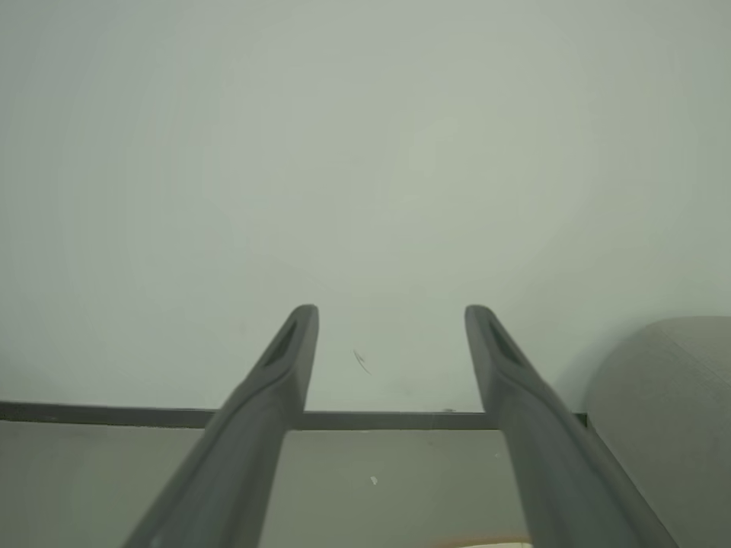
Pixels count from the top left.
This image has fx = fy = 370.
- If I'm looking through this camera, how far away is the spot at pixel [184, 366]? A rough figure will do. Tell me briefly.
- 66 cm or so.
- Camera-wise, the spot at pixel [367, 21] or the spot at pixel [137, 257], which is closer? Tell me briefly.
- I'd say the spot at pixel [367, 21].
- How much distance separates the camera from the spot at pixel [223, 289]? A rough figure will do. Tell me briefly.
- Roughly 59 cm from the viewpoint.
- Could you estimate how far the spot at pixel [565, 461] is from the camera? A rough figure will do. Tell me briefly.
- That's 6 cm.
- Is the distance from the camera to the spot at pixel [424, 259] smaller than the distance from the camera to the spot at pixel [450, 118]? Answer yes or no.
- No.
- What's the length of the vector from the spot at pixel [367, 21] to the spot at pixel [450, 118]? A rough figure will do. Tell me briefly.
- 15 cm or so.
